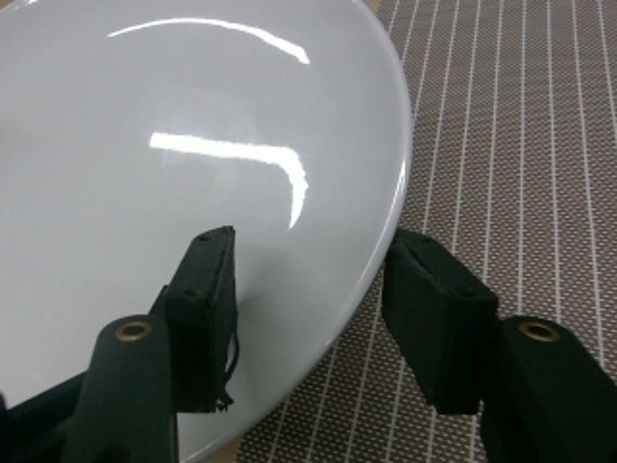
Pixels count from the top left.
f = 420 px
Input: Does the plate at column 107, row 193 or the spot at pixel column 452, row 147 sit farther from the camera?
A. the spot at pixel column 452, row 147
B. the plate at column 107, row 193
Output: A.
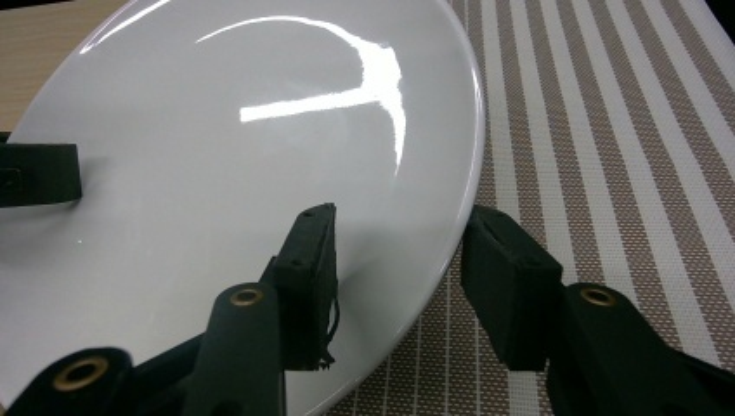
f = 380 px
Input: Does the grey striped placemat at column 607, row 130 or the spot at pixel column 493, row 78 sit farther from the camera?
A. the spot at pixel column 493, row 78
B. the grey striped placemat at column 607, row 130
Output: A.
